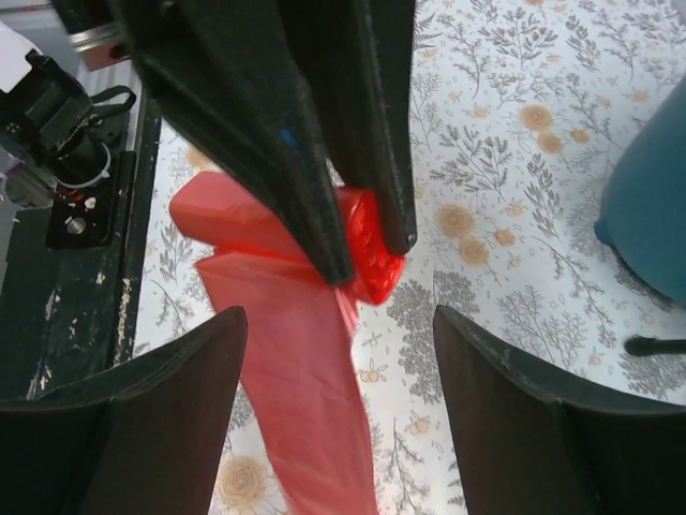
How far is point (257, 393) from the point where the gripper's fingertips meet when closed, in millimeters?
52

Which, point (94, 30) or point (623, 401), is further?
point (94, 30)

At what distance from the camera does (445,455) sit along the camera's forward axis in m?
0.364

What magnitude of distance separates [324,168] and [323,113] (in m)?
0.027

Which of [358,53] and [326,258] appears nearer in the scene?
[358,53]

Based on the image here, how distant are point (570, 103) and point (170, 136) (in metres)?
0.495

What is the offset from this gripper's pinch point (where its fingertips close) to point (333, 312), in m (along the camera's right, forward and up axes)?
(-0.002, -0.009, 0.002)

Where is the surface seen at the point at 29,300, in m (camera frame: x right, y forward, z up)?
(-0.326, 0.433, -0.040)

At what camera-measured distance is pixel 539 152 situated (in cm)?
48.8

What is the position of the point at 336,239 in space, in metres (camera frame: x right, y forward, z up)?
(-0.002, 0.112, 0.006)

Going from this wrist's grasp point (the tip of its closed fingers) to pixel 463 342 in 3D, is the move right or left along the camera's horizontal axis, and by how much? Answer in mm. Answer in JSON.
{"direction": "right", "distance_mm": 35}

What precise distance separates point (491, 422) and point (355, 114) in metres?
0.080

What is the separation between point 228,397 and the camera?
5.12 inches

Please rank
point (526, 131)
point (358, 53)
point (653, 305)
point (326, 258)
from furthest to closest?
point (526, 131) → point (653, 305) → point (326, 258) → point (358, 53)

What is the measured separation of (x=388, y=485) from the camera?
1.167 feet

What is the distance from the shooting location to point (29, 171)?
0.499 metres

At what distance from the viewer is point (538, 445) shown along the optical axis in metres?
0.072

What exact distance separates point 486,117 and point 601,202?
16.5cm

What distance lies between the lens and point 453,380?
0.127 metres

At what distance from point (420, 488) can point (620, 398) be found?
330 mm

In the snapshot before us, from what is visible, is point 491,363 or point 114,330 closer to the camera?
point 491,363

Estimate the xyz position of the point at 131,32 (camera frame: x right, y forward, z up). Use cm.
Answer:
(-5.0, 9.9, 5.4)

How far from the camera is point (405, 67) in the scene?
0.098m

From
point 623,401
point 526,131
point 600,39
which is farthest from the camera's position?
point 600,39

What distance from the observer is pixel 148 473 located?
0.256ft

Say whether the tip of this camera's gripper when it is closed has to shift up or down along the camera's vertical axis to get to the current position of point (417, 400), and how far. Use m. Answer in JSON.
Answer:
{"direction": "down", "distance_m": 0.107}

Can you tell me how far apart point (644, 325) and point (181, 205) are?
434 mm
